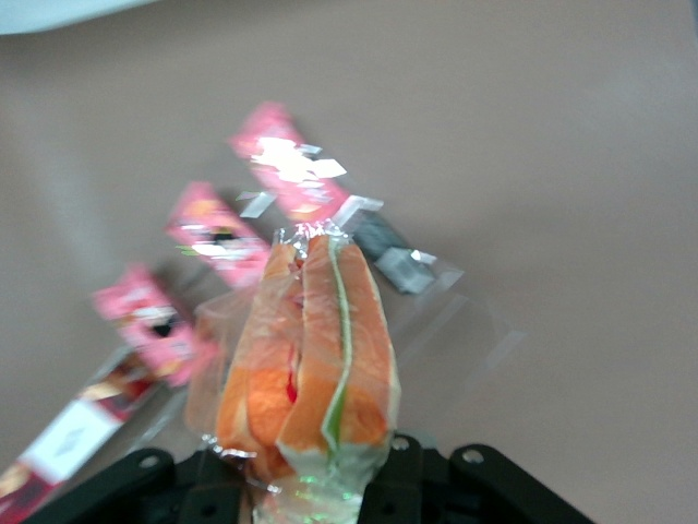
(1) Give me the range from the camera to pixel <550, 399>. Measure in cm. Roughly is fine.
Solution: 49cm or so.
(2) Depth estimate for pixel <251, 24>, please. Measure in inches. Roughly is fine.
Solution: Its depth is about 17in.
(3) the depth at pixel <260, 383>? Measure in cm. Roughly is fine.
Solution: I'd say 11cm.
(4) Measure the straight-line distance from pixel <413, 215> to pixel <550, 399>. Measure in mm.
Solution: I get 267mm.
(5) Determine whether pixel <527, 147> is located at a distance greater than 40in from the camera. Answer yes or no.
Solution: No
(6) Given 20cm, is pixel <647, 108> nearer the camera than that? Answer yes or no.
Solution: No
